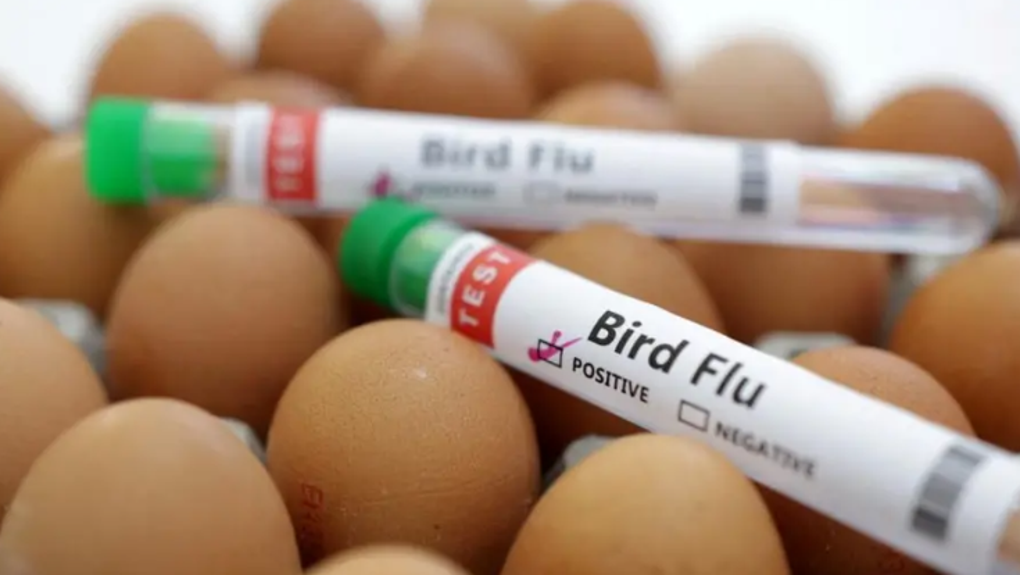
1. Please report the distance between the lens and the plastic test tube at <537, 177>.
About 33.5 cm
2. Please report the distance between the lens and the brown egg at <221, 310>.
About 30.8 cm
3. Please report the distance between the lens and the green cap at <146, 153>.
About 34.1 cm
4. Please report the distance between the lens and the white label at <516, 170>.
About 33.6 cm
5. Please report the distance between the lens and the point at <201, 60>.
About 39.6 cm
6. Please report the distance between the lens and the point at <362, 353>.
About 28.2 cm
